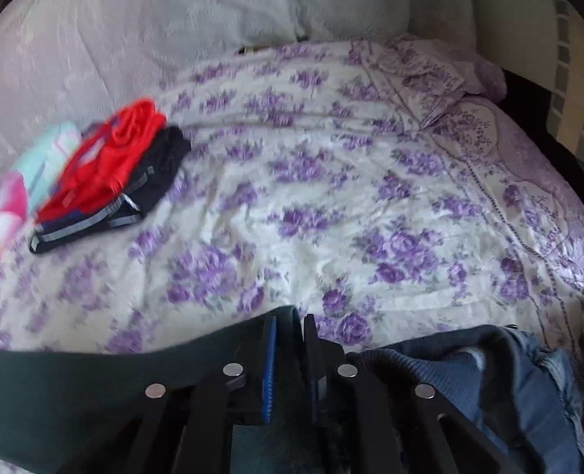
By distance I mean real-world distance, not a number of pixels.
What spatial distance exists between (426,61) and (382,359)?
48.5 centimetres

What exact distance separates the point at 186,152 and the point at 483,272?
394mm

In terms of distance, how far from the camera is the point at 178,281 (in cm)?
18.3

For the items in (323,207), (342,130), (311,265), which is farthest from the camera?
(342,130)

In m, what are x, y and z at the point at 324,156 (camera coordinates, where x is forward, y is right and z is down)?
(0.285, 0.038, -0.095)

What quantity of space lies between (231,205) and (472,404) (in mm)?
240

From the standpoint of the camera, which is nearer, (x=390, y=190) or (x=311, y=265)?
(x=311, y=265)

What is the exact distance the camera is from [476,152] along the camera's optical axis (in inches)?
11.25

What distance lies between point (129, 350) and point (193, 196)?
17.5cm

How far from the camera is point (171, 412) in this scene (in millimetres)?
55

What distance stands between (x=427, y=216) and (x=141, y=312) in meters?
0.259

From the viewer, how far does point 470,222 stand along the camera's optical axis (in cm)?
20.1

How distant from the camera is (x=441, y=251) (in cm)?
17.9

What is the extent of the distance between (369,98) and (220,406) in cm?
44.3

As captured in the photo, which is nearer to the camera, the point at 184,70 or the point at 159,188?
the point at 159,188

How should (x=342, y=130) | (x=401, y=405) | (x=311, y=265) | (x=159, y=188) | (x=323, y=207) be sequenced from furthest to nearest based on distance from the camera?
(x=342, y=130) > (x=159, y=188) > (x=323, y=207) > (x=311, y=265) > (x=401, y=405)

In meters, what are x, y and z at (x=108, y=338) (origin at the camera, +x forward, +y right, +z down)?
(0.147, -0.145, 0.076)

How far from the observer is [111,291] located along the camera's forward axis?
0.179m

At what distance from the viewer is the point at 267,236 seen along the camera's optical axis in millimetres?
205

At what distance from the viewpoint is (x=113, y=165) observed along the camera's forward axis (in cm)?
22.0

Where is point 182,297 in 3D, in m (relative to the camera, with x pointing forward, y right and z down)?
(0.172, -0.082, 0.044)

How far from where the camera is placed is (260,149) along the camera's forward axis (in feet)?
1.007

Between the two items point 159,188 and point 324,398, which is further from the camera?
point 159,188
